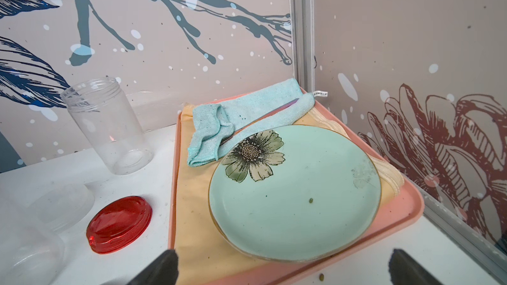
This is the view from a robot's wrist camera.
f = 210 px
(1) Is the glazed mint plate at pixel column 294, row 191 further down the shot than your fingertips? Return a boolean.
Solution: False
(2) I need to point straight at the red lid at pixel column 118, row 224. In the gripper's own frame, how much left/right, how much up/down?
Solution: 18.5 cm to the left, then 10.1 cm down
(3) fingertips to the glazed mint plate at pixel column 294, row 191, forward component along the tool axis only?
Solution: Around 14.1 cm
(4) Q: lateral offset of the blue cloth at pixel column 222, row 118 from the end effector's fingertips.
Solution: 11.1 cm to the left
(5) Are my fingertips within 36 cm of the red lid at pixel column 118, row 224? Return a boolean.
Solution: True
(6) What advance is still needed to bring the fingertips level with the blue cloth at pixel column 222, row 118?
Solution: Around 29.9 cm
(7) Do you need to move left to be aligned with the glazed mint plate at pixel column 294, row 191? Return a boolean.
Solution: False
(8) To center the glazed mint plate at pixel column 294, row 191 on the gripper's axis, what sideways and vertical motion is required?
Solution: 1.4 cm to the right, then 8.0 cm down
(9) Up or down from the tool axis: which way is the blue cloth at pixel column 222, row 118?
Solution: Down
